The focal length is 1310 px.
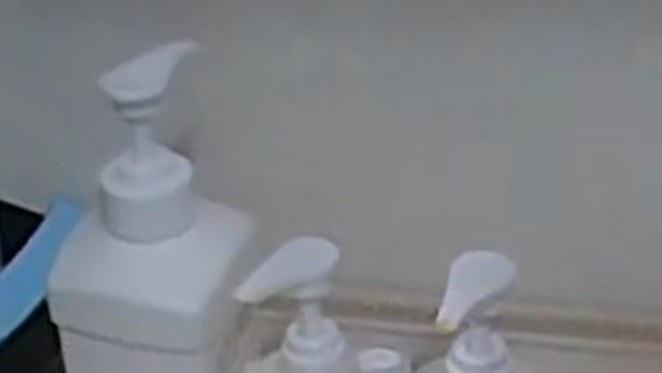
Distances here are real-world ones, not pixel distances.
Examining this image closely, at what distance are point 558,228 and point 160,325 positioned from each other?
0.855ft

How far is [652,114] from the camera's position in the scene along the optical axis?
2.105 feet

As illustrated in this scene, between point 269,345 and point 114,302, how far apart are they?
0.108m

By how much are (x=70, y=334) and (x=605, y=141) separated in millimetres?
284

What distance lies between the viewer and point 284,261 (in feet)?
1.823

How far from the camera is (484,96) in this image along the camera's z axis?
0.655m

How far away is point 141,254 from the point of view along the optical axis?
0.549 metres

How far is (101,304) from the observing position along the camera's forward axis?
21.64 inches

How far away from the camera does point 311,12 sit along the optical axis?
0.648m

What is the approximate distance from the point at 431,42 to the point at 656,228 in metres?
0.175

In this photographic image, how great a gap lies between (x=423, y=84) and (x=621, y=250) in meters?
0.156

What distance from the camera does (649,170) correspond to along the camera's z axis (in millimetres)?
678

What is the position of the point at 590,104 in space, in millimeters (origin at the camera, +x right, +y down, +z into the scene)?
(126, -39, 648)

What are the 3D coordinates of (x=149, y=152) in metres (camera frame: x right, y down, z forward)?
(-0.076, -0.014, 0.546)

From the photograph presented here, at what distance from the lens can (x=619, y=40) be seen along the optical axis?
60.2cm

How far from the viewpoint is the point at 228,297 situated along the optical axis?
562 millimetres

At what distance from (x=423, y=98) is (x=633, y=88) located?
10.4cm

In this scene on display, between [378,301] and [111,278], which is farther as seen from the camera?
[378,301]

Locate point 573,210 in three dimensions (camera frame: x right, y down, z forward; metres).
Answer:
(0.129, 0.013, 0.707)
